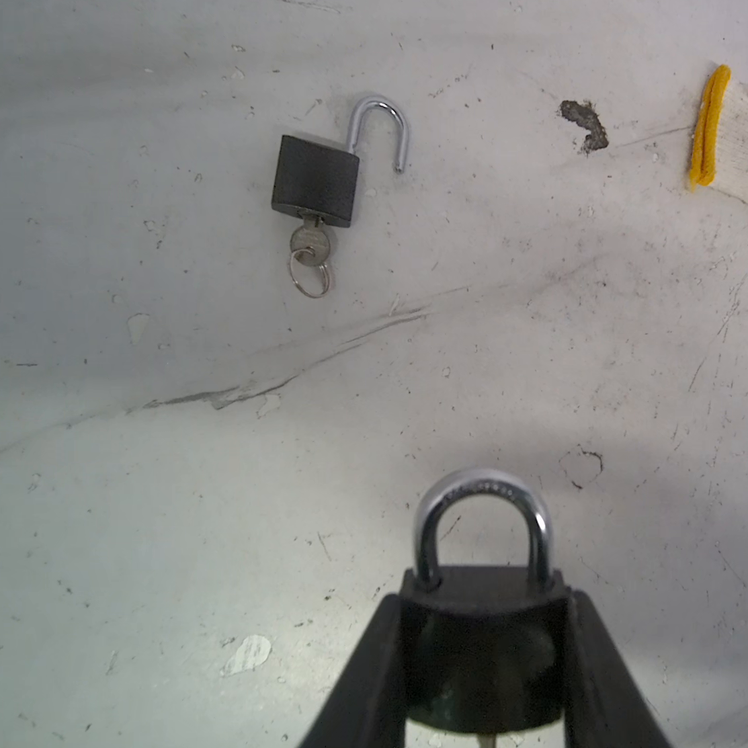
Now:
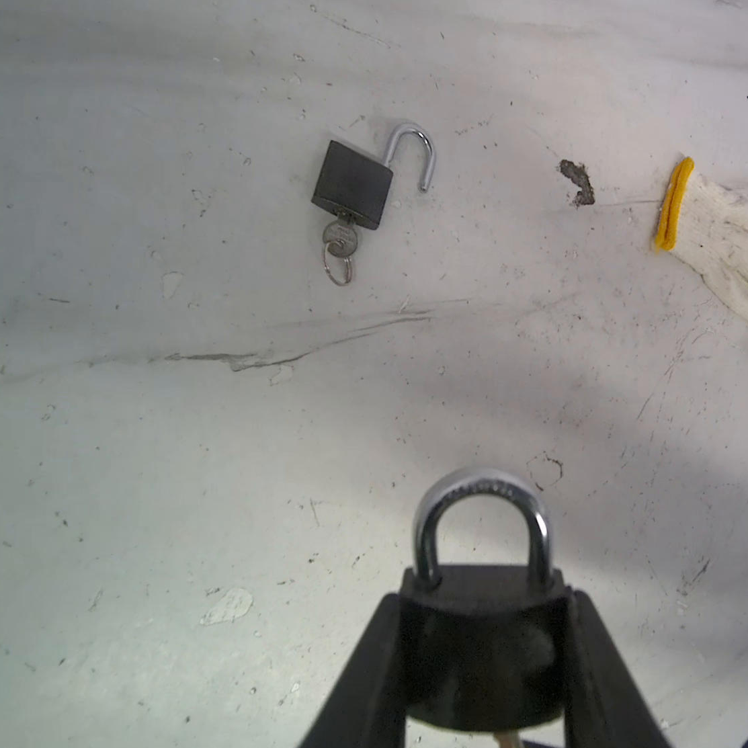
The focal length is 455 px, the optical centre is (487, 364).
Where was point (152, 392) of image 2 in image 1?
[135, 445]
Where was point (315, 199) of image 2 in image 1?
[276, 206]
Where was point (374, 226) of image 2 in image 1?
[346, 223]
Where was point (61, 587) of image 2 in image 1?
[75, 655]
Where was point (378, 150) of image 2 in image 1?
[340, 136]
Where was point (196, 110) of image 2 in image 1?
[135, 132]
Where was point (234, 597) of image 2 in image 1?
[251, 645]
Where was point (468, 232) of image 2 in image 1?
[458, 210]
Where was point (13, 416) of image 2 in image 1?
[1, 490]
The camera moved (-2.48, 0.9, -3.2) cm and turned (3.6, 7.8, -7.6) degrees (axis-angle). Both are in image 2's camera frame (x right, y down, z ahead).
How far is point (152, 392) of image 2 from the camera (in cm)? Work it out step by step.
Same point in image 1: (135, 445)
Lens distortion: small
Corrected for the turn = (135, 445) rotated by (-3.6, -7.8, 7.6) degrees = (8, 429)
Disparity in x = 8 - 152 = -144 px
Pixels from centre = 8 - 487 = -479 px
Depth = (focal length * move right - pixels from centre * move ahead) / disparity = (455 * (-2.48) - (-479) * (-3.2)) / (-144) = (-1128.4 - 1532.8) / (-144) = -2661.2 / (-144) = 18.5 cm
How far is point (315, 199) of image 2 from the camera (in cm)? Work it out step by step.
Same point in image 1: (276, 206)
Lens distortion: small, but non-square pixels can throw off triangulation
Estimated depth ≈ 21.0 cm
